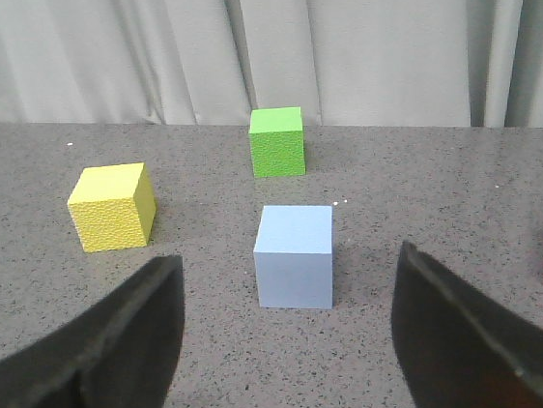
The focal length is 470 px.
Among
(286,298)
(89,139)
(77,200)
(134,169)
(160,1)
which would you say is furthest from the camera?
(89,139)

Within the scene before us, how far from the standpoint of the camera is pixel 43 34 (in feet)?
2.129

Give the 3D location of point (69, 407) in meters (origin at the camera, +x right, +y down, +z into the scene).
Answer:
(-0.027, 0.027, 0.067)

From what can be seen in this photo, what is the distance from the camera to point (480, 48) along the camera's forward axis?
1.893 ft

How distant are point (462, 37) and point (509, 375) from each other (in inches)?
22.41

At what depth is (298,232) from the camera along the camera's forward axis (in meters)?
0.377

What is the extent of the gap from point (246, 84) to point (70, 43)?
0.811ft

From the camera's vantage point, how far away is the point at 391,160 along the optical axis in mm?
566

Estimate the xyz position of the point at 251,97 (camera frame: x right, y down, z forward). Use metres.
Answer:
(-0.028, -0.150, 0.661)

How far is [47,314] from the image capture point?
415mm

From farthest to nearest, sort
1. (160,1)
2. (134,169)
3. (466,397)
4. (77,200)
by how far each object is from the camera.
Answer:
(160,1) → (134,169) → (77,200) → (466,397)

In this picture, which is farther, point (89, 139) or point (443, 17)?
point (89, 139)

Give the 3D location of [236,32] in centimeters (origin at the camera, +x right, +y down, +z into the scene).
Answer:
(-4.7, -22.6, 61.6)

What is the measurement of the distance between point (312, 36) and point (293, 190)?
21.5 cm

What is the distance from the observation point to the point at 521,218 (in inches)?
18.14

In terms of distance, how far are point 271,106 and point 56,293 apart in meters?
0.353

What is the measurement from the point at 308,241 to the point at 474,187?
0.795 feet

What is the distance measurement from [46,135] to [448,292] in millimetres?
717

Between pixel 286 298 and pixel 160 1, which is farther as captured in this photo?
pixel 160 1

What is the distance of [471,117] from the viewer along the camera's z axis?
24.61 inches

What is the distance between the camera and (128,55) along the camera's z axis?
2.120ft

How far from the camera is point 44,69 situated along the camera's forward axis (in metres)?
0.683
